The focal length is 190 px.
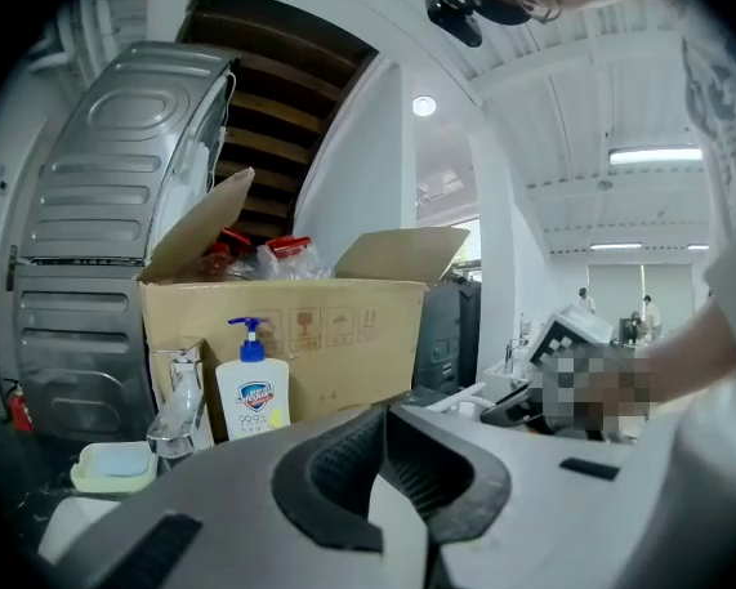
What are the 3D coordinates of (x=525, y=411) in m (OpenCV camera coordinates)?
(0.190, 0.141, 0.170)

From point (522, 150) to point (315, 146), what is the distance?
2.080 metres

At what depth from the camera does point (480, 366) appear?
119.7 centimetres

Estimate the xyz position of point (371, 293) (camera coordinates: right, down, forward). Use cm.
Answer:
(0.7, -0.3, 36.0)

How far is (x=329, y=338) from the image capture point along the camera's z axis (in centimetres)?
32.2

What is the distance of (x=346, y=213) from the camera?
116.0 cm

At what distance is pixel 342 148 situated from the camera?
1.330 m

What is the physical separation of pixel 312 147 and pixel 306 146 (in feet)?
0.256

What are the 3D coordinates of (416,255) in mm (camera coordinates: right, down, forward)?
(149, -120, 580)

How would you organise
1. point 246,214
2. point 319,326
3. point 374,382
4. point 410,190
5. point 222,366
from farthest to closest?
point 246,214 > point 410,190 > point 374,382 > point 319,326 > point 222,366

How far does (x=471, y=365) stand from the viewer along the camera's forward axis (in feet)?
4.253

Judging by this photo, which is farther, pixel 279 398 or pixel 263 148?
pixel 263 148

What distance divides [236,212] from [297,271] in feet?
0.768

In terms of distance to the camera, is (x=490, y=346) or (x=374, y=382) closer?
(x=374, y=382)

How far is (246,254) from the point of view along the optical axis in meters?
0.582

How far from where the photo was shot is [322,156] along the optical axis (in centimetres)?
167.6

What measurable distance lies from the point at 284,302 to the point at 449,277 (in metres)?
1.072

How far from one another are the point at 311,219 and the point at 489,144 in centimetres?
163.6

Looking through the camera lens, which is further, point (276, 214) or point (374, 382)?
point (276, 214)

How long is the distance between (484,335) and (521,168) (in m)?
2.130

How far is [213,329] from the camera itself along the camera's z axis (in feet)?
0.743

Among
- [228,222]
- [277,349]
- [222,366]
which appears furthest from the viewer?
[228,222]

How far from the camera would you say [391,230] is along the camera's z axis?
2.654 feet
